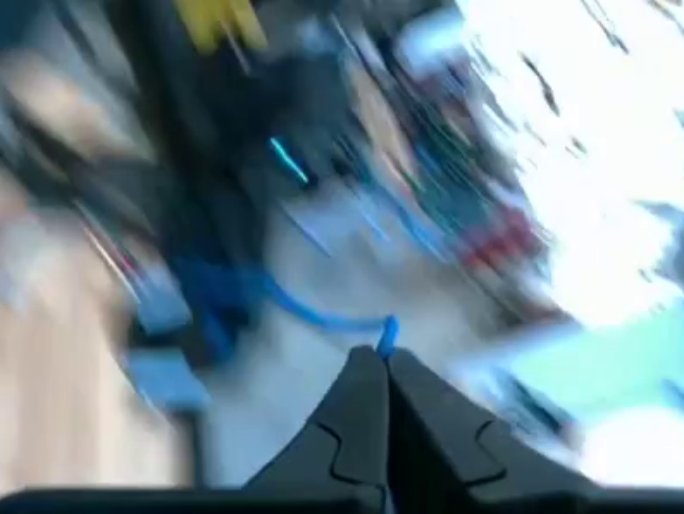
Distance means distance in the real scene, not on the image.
Operator: Measure how far the spot at pixel column 474, row 323 and the spot at pixel column 37, row 175 are from each other.
Robot: 3.93 metres
Operator: In terms of depth, which comes first from the camera: the spot at pixel column 474, row 323 or the spot at pixel column 71, row 213?
Robot: The spot at pixel column 71, row 213
Operator: farther from camera: the spot at pixel column 524, row 273 or the spot at pixel column 193, row 430?
Robot: The spot at pixel column 524, row 273
Operator: For the spot at pixel column 576, row 247 and the spot at pixel column 37, row 175, how much farther from the camera is the first?
Robot: 3.50 metres
